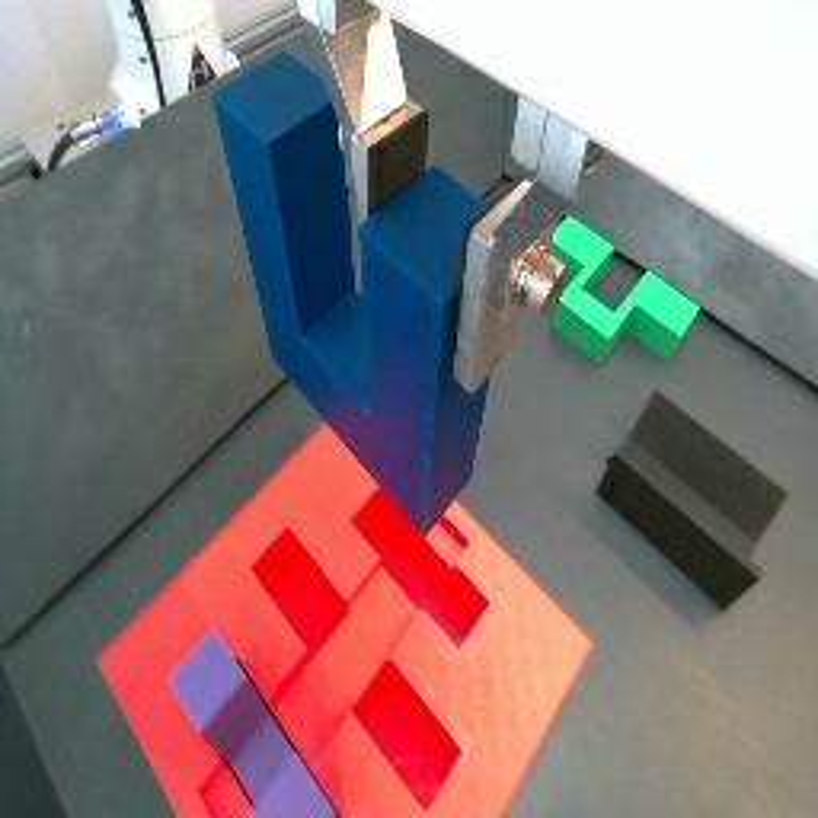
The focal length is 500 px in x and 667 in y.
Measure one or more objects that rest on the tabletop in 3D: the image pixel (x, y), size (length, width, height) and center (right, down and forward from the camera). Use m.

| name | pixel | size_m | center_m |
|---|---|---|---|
| black L-shaped block | [679, 484] | [0.117, 0.091, 0.049] | [0.237, 0.053, 0.423] |

